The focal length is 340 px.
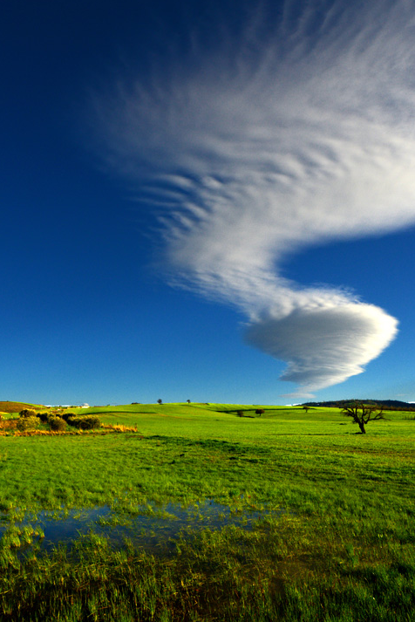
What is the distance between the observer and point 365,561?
8.27 meters

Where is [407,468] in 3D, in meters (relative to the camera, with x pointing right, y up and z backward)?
(13.44, -10.94, -21.69)

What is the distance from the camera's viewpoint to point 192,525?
1177 centimetres

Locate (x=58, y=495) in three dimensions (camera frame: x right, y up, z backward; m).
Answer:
(-7.41, -9.48, -15.94)

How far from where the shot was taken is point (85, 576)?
7.62m

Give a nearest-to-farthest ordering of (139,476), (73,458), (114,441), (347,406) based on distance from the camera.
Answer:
(139,476)
(73,458)
(114,441)
(347,406)

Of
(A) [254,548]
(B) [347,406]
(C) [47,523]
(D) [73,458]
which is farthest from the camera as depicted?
(B) [347,406]

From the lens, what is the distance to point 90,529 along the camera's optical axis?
11.3 metres

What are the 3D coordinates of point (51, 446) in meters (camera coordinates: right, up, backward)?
(-18.06, -16.22, -37.54)

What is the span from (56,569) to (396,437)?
51498 millimetres

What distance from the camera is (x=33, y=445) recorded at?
38.1m

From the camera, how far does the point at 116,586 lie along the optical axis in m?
7.14

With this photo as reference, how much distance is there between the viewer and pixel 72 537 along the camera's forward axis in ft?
34.1

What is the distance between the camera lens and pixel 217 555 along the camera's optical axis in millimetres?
8921

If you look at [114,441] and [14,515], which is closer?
[14,515]

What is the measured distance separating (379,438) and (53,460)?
42.4 meters

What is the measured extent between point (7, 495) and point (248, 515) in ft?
38.2

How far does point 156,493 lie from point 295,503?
23.0 ft

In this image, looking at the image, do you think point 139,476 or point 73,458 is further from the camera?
point 73,458

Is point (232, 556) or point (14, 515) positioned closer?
point (232, 556)

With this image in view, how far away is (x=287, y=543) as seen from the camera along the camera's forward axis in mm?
9693

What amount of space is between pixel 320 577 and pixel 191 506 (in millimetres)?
8239

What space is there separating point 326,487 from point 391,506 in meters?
4.37
